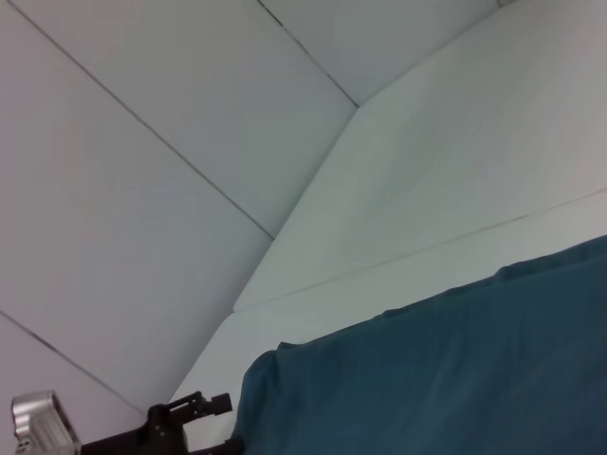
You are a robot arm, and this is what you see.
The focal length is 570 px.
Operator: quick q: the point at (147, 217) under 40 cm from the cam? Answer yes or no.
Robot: No
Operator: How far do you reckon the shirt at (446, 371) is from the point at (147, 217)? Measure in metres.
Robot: Close to 0.713 m.
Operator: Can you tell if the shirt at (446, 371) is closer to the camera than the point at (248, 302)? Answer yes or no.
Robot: Yes
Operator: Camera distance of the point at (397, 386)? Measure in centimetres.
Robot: Roughly 47.1 cm.
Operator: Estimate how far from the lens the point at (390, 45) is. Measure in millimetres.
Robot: The depth is 1147 mm.
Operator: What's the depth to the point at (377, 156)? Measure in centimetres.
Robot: It's 95.8 cm away.
